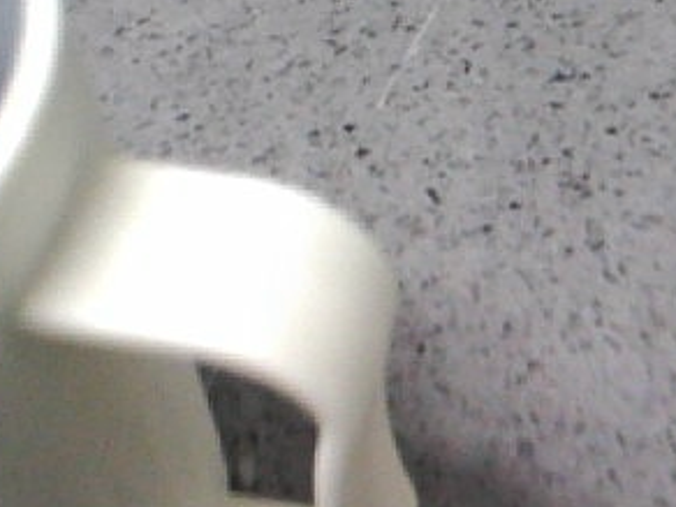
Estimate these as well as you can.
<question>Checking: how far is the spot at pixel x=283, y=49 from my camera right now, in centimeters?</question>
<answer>The estimated depth of the spot at pixel x=283, y=49 from the camera is 22.7 centimeters.</answer>
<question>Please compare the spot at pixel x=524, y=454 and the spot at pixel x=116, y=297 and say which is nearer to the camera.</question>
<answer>Checking the spot at pixel x=524, y=454 against the spot at pixel x=116, y=297, the one with less depth is the spot at pixel x=116, y=297.</answer>
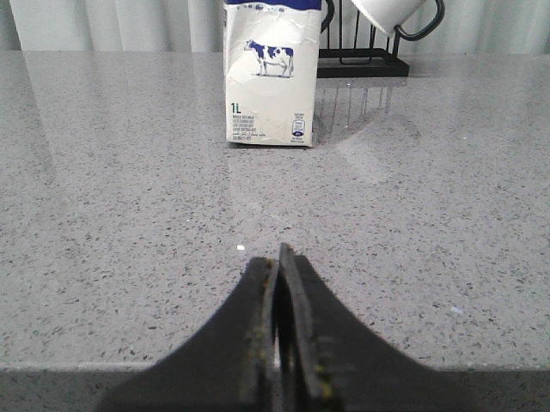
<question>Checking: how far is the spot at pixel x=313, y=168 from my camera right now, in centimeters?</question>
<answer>The estimated depth of the spot at pixel x=313, y=168 from the camera is 33.0 centimeters.</answer>
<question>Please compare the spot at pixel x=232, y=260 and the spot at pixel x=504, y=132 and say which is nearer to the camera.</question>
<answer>Checking the spot at pixel x=232, y=260 against the spot at pixel x=504, y=132, the one with less depth is the spot at pixel x=232, y=260.</answer>
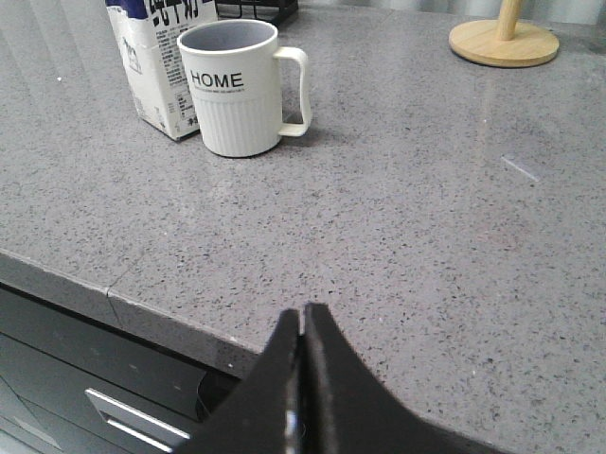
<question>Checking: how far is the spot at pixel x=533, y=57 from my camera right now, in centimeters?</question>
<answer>The estimated depth of the spot at pixel x=533, y=57 from the camera is 53.4 centimeters.</answer>
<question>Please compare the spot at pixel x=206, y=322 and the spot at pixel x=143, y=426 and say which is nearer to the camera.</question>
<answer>Checking the spot at pixel x=206, y=322 against the spot at pixel x=143, y=426, the one with less depth is the spot at pixel x=206, y=322.</answer>
